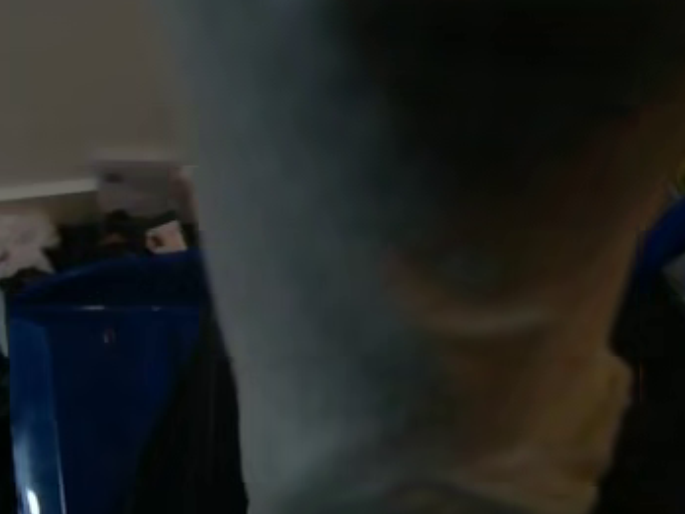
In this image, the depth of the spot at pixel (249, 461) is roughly 6 cm.
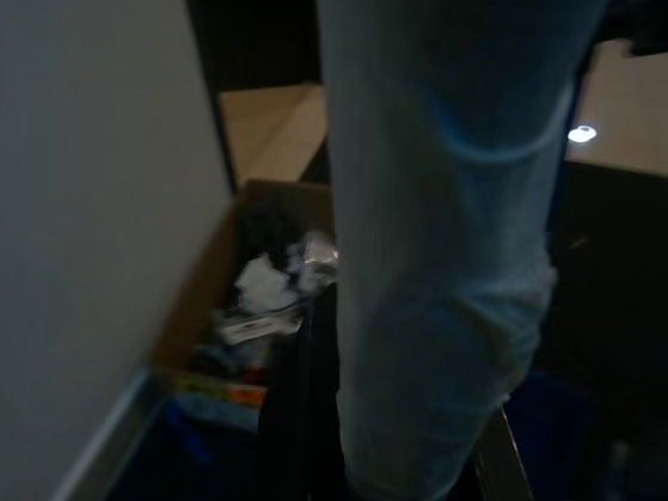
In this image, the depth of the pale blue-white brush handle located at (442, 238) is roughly 5 cm.
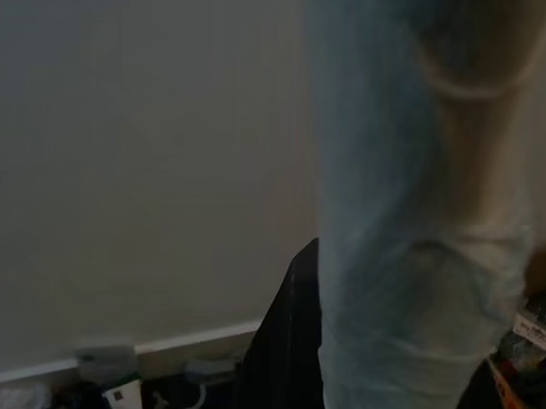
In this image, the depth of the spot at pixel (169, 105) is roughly 49 cm.
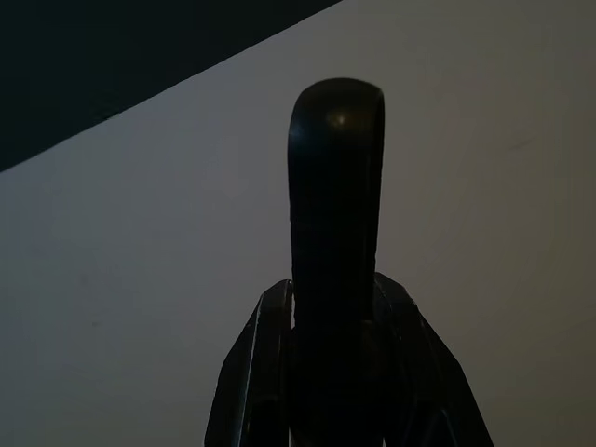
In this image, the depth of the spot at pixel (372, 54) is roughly 36 cm.
